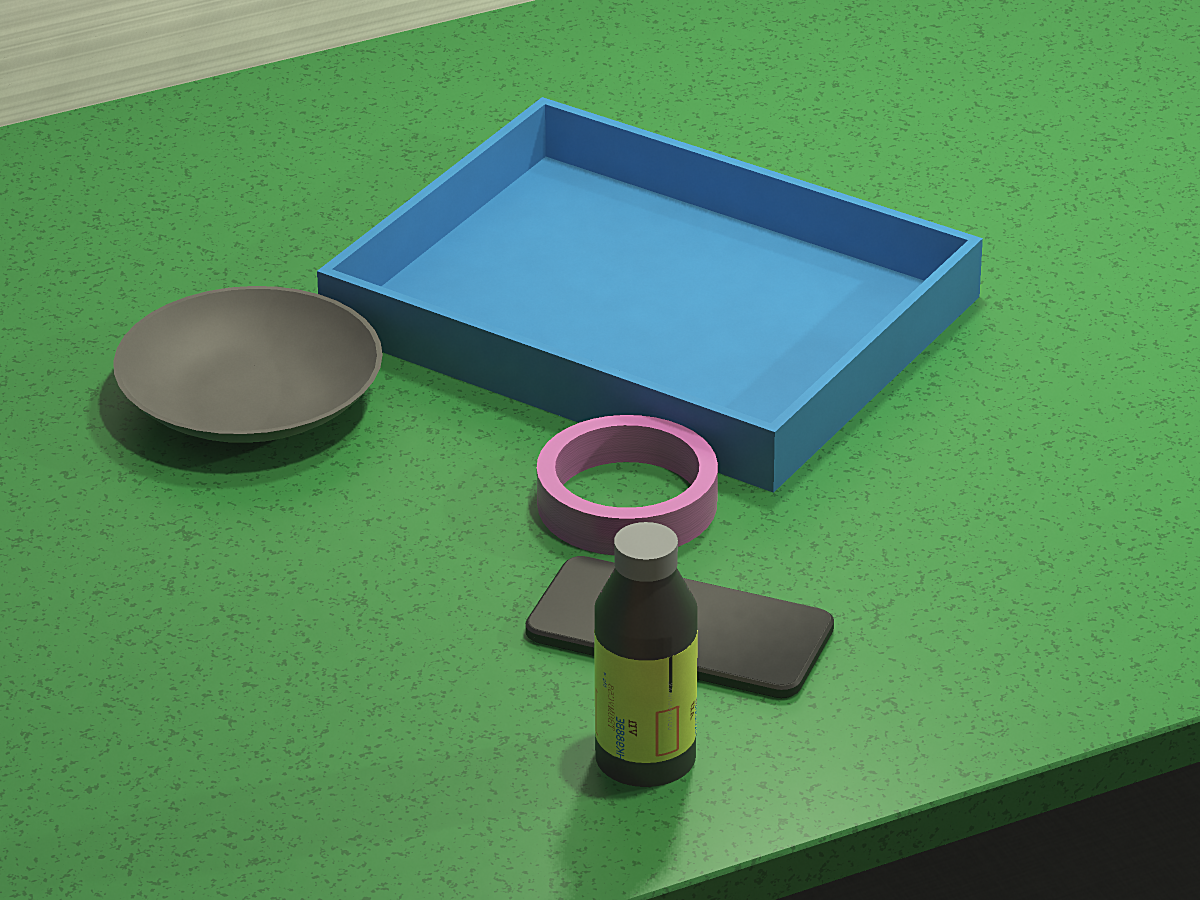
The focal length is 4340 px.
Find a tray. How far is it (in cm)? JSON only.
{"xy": [657, 286], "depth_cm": 246.5}
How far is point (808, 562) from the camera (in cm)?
225.1
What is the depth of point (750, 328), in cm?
242.9
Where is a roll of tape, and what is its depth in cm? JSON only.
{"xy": [619, 447], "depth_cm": 232.1}
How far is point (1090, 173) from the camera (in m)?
2.57
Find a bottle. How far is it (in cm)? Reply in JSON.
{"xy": [645, 662], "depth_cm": 205.7}
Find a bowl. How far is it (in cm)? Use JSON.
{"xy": [248, 362], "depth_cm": 240.1}
